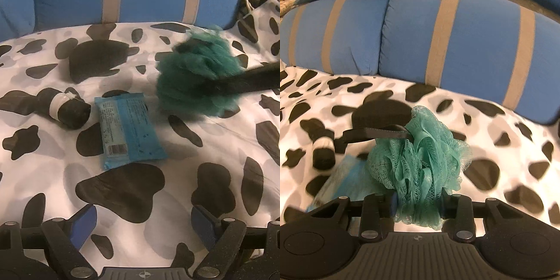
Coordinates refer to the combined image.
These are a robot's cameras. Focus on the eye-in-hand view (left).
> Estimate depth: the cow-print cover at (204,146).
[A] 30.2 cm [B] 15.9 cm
A
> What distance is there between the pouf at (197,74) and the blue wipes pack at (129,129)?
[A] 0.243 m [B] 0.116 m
B
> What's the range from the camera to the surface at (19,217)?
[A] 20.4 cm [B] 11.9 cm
A
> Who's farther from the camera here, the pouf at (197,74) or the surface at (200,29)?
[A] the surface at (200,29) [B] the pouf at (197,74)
A
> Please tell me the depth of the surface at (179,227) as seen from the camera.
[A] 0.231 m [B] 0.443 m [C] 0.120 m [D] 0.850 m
A
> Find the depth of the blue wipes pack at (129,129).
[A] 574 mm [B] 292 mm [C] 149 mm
B
